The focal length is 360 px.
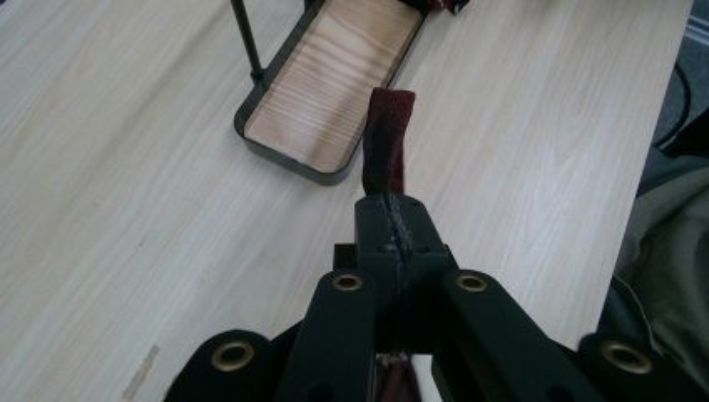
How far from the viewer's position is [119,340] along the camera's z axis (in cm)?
26.3

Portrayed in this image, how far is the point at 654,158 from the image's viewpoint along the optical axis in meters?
0.419

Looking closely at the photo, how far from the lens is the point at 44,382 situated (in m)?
0.254

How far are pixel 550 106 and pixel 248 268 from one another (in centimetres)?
30.1

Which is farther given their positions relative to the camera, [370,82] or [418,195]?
[370,82]

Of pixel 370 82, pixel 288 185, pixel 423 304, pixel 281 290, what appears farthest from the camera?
pixel 370 82

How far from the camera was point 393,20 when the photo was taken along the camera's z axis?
0.342 meters

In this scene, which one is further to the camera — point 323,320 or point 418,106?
point 418,106

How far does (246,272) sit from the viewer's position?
28.0cm

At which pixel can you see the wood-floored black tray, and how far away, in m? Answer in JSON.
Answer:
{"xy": [326, 92], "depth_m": 0.317}

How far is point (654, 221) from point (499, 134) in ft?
0.700

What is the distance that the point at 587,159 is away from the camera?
31.6 cm

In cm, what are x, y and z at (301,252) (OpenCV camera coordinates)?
(-4.2, 4.0, 28.5)

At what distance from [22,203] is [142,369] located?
0.168m

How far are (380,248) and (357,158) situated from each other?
0.220 metres

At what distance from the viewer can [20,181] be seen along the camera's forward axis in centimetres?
29.5

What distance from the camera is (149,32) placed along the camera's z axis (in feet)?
1.120

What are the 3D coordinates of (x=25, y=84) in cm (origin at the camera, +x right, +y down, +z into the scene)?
(-29.4, -10.4, 32.2)
